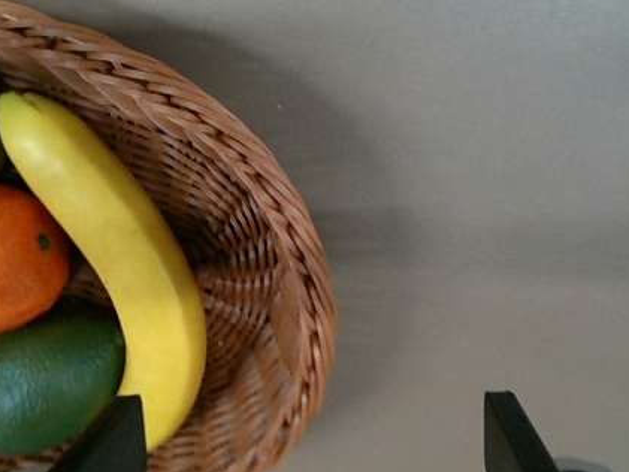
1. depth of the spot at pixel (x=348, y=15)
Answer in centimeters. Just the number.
26.7
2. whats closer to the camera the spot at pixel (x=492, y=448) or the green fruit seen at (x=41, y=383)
spot at pixel (x=492, y=448)
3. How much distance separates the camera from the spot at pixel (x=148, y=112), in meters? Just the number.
0.266
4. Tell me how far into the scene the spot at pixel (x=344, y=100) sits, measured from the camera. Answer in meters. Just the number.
0.282
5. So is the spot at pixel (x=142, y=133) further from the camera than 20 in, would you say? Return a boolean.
false
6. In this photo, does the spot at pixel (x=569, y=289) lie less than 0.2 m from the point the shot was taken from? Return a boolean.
false
